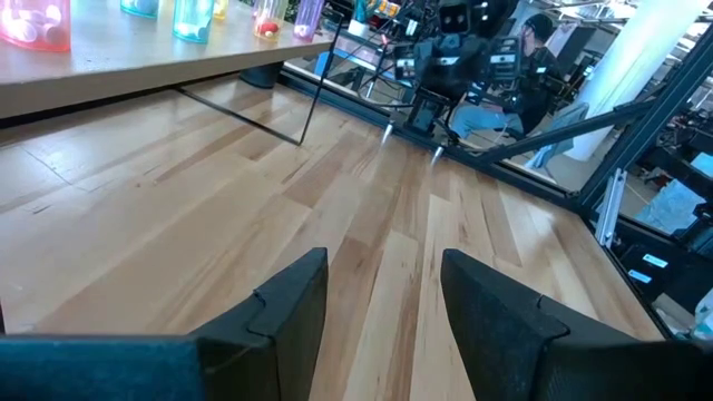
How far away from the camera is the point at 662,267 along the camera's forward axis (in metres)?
0.70

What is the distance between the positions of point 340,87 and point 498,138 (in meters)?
0.34

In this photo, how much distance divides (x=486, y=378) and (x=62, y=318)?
9.25 inches

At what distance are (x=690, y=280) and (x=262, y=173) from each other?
84.1 centimetres

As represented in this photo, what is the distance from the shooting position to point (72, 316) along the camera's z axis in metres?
0.21

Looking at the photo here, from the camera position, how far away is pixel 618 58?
107.62 inches

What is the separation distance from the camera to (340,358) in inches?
9.77

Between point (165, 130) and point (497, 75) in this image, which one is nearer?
point (165, 130)

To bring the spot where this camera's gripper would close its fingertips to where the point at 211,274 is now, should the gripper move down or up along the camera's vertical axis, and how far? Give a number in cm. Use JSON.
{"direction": "down", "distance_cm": 3.4}

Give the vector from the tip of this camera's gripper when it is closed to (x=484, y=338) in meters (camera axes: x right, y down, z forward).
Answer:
(0.017, 0.011, -0.031)

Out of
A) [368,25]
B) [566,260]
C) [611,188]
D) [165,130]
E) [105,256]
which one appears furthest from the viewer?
[368,25]

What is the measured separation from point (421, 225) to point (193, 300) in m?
0.28

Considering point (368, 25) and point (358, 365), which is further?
point (368, 25)

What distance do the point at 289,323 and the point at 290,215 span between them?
0.30 m

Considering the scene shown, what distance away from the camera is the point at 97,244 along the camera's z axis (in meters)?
0.25

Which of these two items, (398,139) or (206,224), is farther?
(398,139)

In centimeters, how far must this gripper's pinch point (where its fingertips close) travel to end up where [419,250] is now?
29.5

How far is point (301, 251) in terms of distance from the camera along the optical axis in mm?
325

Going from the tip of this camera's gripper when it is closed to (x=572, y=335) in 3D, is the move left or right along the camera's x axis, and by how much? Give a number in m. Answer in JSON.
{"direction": "right", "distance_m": 0.025}

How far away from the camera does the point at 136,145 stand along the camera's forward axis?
0.37 meters

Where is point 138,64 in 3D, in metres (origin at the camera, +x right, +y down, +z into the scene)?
(-0.102, -0.065, 0.166)

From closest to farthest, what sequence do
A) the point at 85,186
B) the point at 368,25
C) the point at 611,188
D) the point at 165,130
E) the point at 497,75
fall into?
1. the point at 85,186
2. the point at 165,130
3. the point at 497,75
4. the point at 611,188
5. the point at 368,25

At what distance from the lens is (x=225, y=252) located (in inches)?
11.46

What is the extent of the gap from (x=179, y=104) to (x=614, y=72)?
3.31m

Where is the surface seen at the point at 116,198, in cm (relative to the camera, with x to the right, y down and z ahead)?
(-20.0, -0.4, 29.5)

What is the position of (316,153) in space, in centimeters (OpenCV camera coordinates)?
(-5.9, -7.1, 50.7)

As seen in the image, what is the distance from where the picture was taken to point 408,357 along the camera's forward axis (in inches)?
10.64
